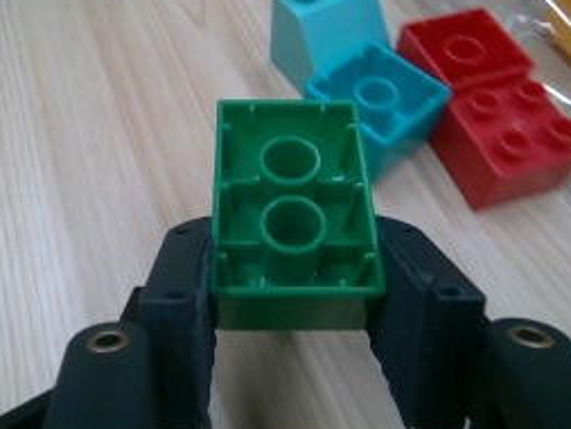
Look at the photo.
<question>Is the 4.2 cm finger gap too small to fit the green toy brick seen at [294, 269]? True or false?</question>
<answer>false</answer>
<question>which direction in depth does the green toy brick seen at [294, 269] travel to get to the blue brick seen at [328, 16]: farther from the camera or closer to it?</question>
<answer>farther</answer>
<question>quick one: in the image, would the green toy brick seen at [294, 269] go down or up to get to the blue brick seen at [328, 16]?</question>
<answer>up</answer>
